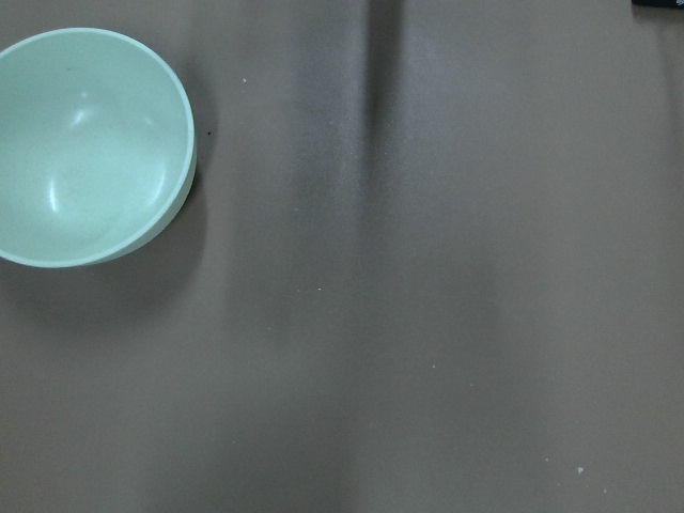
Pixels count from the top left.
Operator: Tell me which of the surface at (638, 93) and the surface at (381, 476) sits nearer to the lens. Answer in JSON.
Robot: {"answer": "surface at (381, 476)"}
Operator: How far is the surface at (12, 223) from me, looking through this camera? Use mm. Answer in JSON.
Robot: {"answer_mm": 280}
Operator: camera to the surface at (238, 314) distance pls
Use mm. Answer in JSON.
Robot: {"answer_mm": 300}
Operator: The surface at (381, 476) is how far from the surface at (238, 314)? Use mm. Answer in JSON.
Robot: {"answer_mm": 125}
Operator: How far is the surface at (281, 145) from me, looking through this camera? Use mm. Answer in JSON.
Robot: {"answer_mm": 320}
